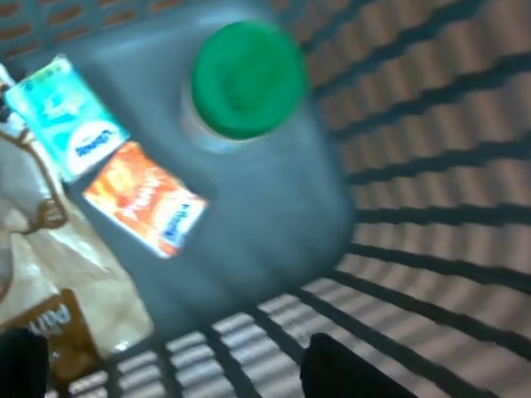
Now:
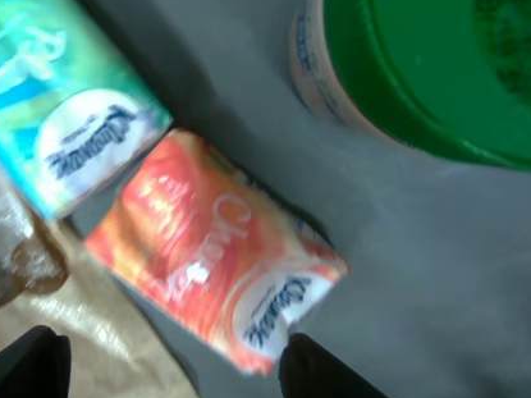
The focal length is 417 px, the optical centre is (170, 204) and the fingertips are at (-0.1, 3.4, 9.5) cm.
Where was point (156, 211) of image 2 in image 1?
[121, 176]
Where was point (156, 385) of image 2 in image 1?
[115, 279]
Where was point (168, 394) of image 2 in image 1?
[122, 285]
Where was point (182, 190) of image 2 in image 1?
[133, 165]
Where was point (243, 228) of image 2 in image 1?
[162, 181]
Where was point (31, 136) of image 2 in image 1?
[67, 137]
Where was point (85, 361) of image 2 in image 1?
[78, 264]
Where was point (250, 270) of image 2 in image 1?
[166, 199]
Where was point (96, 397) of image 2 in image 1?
[86, 281]
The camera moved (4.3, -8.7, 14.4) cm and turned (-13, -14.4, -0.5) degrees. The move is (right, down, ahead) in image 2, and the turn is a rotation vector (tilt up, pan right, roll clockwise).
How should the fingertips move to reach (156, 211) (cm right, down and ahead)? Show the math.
In image 1: (121, 176)
Lens distortion: small
Without the rotation = (121, 176) rotated by (13, 14.4, 0.5) degrees = (228, 77)
Disparity in y = 77 - 211 = -134 px
Pixels from centre = 77 - 204 = -127 px
Depth = (focal length × move down - pixels from centre × move ahead) / disparity = (417 × (-8.7) - (-127) × 14.4) / (-134) = (-3627.9 - (-1828.8)) / (-134) = -1799.1 / (-134) = 13.4 cm
Right of the camera = (x - centre x) × depth / focal length = (156 - 170) × 13.4 / 417 = -0.4 cm
Down from the camera = (y - centre y) × depth / focal length = (211 - 204) × 13.4 / 417 = 0.2 cm
Offset = (right, down, depth) - fingertips = (-0.4, 0.2, 13.4) - (-0.1, 3.4, 9.5) = (-0.3, -3.2, 3.9) cm
If I closed now, would that point be between the fingertips? no
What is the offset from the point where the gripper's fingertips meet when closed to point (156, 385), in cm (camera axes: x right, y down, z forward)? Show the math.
In image 1: (115, 279)
Lens distortion: small
Without the rotation = (115, 279) rotated by (13, 14.4, 0.5) degrees = (221, 183)
Disparity in y = 183 - 385 = -202 px
Pixels from centre = 183 - 204 = -21 px
Depth = (focal length × move down - pixels from centre × move ahead) / disparity = (417 × (-8.7) - (-21) × 14.4) / (-202) = (-3627.9 - (-302.4)) / (-202) = -3325.5 / (-202) = 16.5 cm
Right of the camera = (x - centre x) × depth / focal length = (156 - 170) × 16.5 / 417 = -0.6 cm
Down from the camera = (y - centre y) × depth / focal length = (385 - 204) × 16.5 / 417 = 7.2 cm
Offset = (right, down, depth) - fingertips = (-0.6, 7.2, 16.5) - (-0.1, 3.4, 9.5) = (-0.5, 3.8, 7.0) cm
If I closed now, would that point be between the fingertips? no
